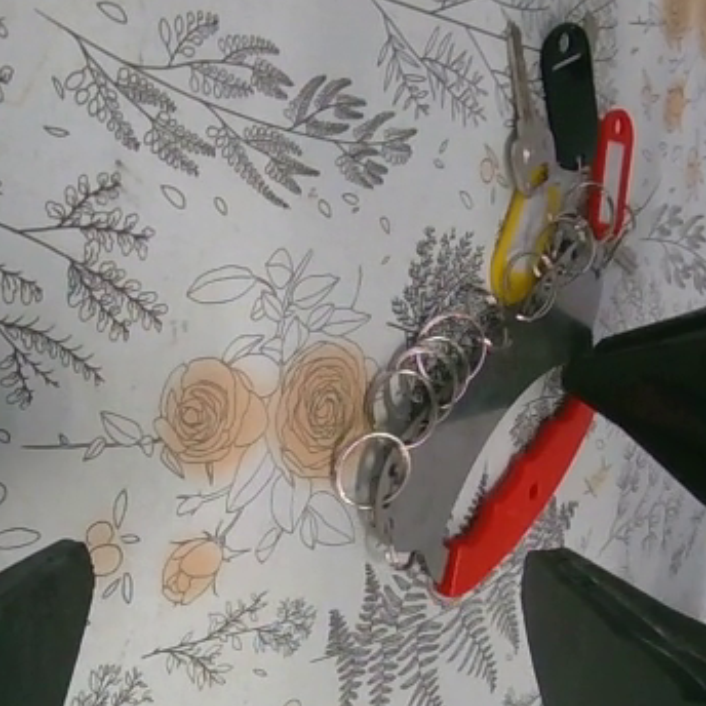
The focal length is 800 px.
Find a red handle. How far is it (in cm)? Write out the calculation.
Location: (616, 126)
Opposite edges: (606, 239), (617, 108)
Span in the image = sqrt((617 - 606)**2 + (239 - 108)**2) = 131 px
Physical span ~ 4.8 cm
Distance = focal length * physical span / span in the image = 800 * 4.8 / 131 = 29.3 cm
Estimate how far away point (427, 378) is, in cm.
25.5
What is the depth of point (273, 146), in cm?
19.2
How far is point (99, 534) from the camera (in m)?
0.179
